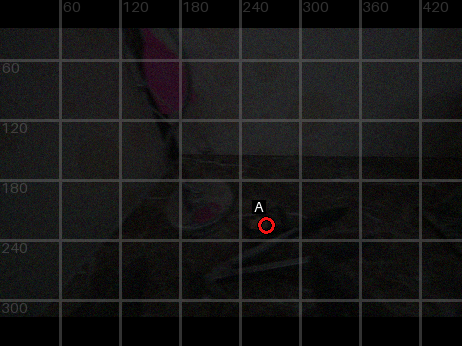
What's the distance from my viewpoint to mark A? Approximately 27.3 centimetres.
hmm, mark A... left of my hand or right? Right!
